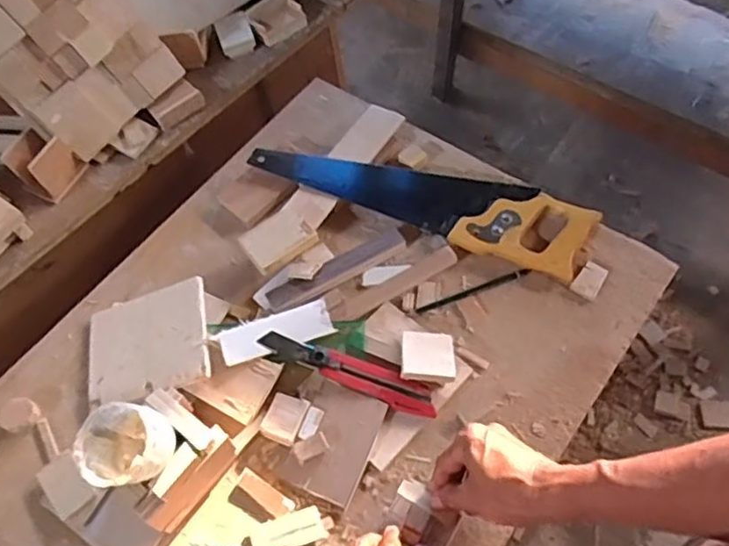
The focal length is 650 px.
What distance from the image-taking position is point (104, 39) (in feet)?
2.564

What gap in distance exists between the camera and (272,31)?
0.912 meters

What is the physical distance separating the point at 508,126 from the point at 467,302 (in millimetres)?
1218

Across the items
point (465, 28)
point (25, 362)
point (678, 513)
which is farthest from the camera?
point (465, 28)

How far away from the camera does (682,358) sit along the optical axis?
1.436 meters

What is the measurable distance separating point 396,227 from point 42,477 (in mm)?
453

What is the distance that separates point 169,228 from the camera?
80.0cm

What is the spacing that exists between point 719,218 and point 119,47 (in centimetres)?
138.8

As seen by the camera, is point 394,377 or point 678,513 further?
point 394,377

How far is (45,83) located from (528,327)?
0.630 m

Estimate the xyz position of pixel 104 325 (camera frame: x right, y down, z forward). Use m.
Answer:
(-0.289, 0.058, 0.718)

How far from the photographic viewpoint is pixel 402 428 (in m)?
0.647

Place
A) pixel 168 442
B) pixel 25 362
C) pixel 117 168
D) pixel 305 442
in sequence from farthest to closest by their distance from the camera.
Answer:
pixel 117 168
pixel 25 362
pixel 305 442
pixel 168 442

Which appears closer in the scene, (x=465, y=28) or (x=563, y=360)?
(x=563, y=360)

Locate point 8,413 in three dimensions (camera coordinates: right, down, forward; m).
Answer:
(-0.371, 0.147, 0.675)

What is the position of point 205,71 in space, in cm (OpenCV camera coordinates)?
(-22.3, -28.2, 89.9)

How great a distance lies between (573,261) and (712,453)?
1.096 feet

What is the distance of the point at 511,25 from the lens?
2.000 meters

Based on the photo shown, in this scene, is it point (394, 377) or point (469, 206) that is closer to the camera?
point (394, 377)

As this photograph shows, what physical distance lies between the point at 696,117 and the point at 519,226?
4.326ft

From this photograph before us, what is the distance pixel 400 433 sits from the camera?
2.120ft

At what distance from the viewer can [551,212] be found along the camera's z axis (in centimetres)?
74.5

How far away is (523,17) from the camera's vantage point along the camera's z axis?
2011mm
